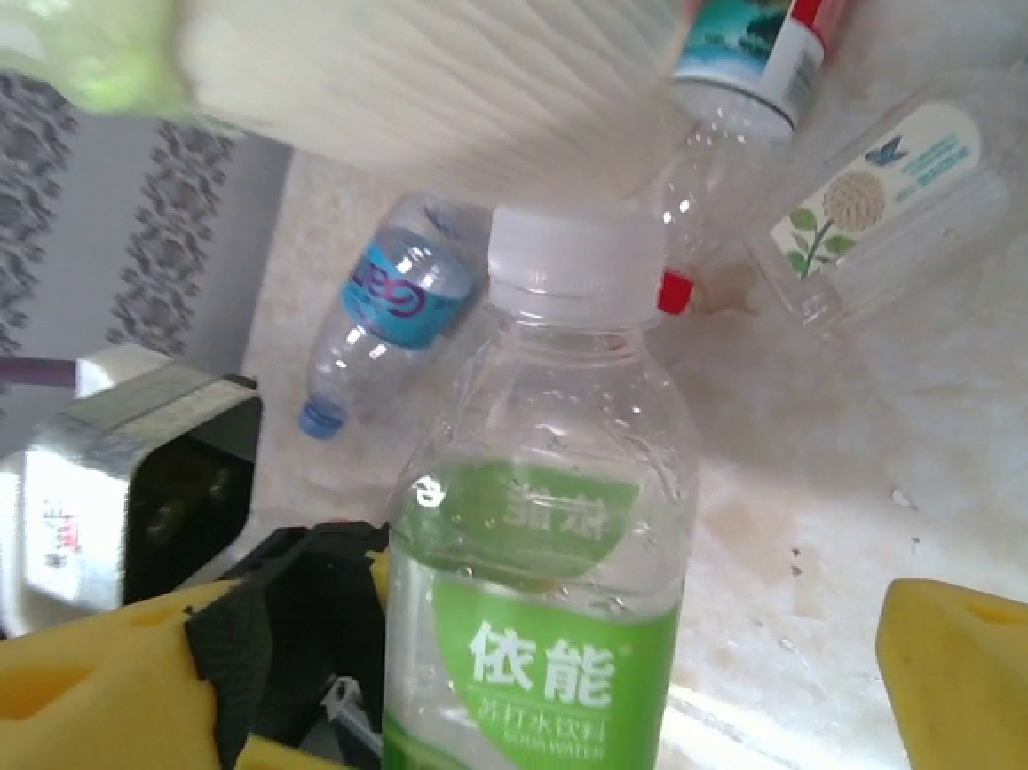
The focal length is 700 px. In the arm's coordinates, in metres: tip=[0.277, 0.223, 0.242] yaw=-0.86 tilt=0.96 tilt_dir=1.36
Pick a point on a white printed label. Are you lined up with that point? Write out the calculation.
White printed label: pixel (933, 148)
Where the gripper would land, going straight down: (971, 562)
Offset right in the image ≈ 0.019 m (measured in the arm's xy plane; from this camera angle, the point appears left of the landing spot)
Offset up in the image ≈ 0.140 m
Image right, in the arm's axes = (cos(yaw), sin(yaw)) = (cos(-0.86), sin(-0.86)) = (0.652, -0.758)
Image up, in the arm's axes = (-sin(yaw), cos(yaw)) = (0.758, 0.652)
Move = offset right * image right + offset up * image up = 0.019 * (0.652, -0.758) + 0.140 * (0.758, 0.652) = (0.119, 0.077) m
Goal = tip + move = (0.277, 0.223) + (0.119, 0.077) = (0.396, 0.300) m
Distance to move = sqrt(0.119^2 + 0.077^2) = 0.142 m
Lined up (within 0.02 m)? 0.142 >= 0.02, so no
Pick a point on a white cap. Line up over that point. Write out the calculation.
White cap: pixel (565, 265)
Where the gripper would land, going straight down: (971, 562)
Offset right in the image ≈ -0.010 m
Offset up in the image ≈ 0.056 m
Image right, in the arm's axes = (cos(yaw), sin(yaw)) = (cos(-0.86), sin(-0.86)) = (0.652, -0.758)
Image up, in the arm's axes = (-sin(yaw), cos(yaw)) = (0.758, 0.652)
Move = offset right * image right + offset up * image up = -0.010 * (0.652, -0.758) + 0.056 * (0.758, 0.652) = (0.036, 0.044) m
Goal = tip + move = (0.277, 0.223) + (0.036, 0.044) = (0.313, 0.267) m
Distance to move = sqrt(0.036^2 + 0.044^2) = 0.057 m
Lined up before the move (within 0.02 m)? 0.057 >= 0.02, so no
